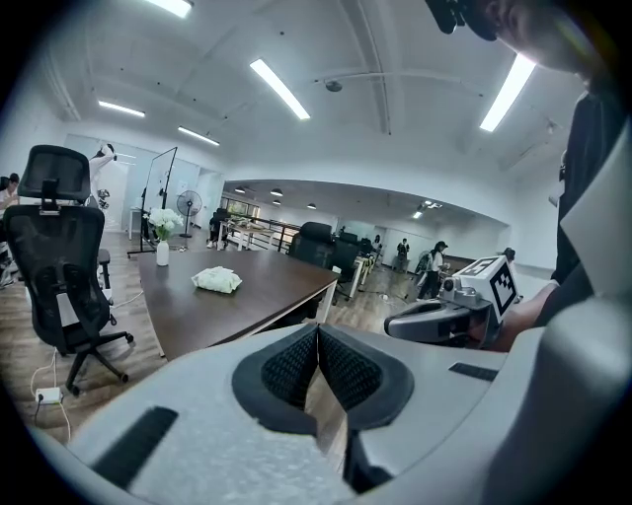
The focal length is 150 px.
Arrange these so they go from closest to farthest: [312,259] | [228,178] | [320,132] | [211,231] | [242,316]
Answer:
[242,316] < [312,259] < [320,132] < [211,231] < [228,178]

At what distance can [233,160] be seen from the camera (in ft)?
14.52

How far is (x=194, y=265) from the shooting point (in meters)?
0.68

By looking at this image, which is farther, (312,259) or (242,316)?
(312,259)

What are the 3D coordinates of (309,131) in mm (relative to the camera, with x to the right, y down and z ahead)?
(-138, -2900, 3075)

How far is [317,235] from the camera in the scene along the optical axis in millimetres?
1405

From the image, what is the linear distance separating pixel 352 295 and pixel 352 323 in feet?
2.77

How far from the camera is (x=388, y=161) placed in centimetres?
254.0

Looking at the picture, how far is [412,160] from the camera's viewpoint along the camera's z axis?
7.690ft

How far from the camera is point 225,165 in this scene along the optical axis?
4464 millimetres

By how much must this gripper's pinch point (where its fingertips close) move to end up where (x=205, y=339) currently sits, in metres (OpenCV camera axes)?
(-0.294, 0.182, 0.194)

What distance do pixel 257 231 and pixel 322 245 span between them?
2372 millimetres

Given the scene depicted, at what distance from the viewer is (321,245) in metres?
1.41

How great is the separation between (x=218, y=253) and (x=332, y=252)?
3.111 feet

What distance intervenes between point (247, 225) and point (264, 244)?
3.988 ft

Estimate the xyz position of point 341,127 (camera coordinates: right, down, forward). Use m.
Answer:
(0.582, -2.760, 2.771)

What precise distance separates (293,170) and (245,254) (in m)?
3.08

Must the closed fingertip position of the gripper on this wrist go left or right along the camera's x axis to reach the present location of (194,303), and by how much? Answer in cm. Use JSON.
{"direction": "left", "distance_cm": 43.0}

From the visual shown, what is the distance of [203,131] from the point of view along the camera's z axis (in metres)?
2.92

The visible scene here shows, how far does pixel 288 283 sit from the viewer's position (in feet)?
2.70

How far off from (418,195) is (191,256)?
130.78 inches

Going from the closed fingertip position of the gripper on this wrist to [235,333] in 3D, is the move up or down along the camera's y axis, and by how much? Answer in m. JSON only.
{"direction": "down", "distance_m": 0.189}

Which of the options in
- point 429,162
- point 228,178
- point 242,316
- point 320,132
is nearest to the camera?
point 242,316

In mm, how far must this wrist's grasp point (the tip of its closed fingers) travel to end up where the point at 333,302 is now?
2480

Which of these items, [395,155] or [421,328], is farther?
[395,155]

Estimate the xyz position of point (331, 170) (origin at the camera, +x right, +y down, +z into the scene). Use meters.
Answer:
(0.353, -1.769, 3.043)

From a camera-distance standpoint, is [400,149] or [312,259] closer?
[312,259]
